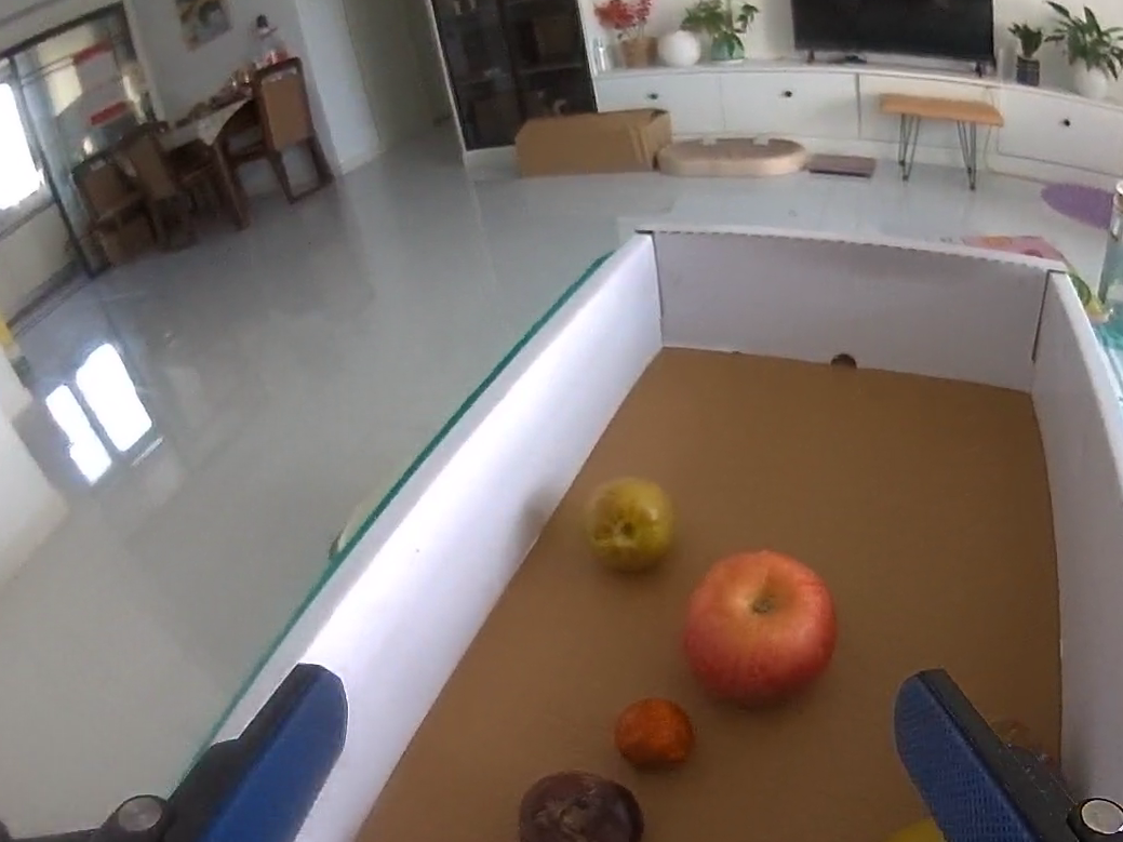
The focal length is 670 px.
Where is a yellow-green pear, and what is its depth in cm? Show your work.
Pixel: (628, 523)
Opposite edges: (629, 478), (629, 573)
Apparent size = 573 - 478 = 95 px
True size ≈ 4.8 cm
Distance from the camera = focal length * true size / apparent size = 670 * 4.8 / 95 = 33.9 cm
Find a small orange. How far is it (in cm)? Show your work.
Pixel: (655, 731)
Opposite edges: (613, 734), (695, 734)
Apparent size = 695 - 613 = 82 px
True size ≈ 3.4 cm
Distance from the camera = focal length * true size / apparent size = 670 * 3.4 / 82 = 27.8 cm
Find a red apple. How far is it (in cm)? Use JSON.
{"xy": [761, 639], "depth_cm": 25.6}
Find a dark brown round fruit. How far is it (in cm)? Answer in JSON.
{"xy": [579, 826], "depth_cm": 22.6}
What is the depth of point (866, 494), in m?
0.366
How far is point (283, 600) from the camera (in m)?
1.207
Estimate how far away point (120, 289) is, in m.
3.129
